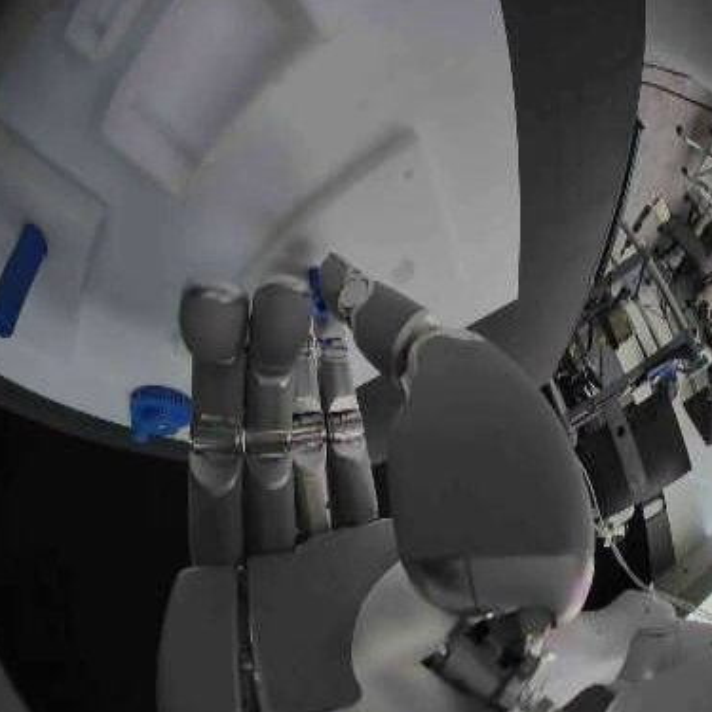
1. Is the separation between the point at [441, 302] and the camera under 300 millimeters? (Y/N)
Y
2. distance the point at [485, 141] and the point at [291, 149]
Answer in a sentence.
A string stretched from the point at [485, 141] to the point at [291, 149] would measure 90 millimeters.
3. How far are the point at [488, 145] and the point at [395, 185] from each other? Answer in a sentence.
The segment joining the point at [488, 145] and the point at [395, 185] has a length of 51 millimeters.
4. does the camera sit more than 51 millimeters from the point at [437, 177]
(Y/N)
Y
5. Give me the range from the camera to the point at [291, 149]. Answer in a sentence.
The point at [291, 149] sits 91 millimeters from the camera.
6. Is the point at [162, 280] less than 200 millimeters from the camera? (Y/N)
Y
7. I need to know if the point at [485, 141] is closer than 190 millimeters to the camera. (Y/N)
Y
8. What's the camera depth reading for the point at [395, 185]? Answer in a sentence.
The distance from the camera to the point at [395, 185] is 110 millimeters.
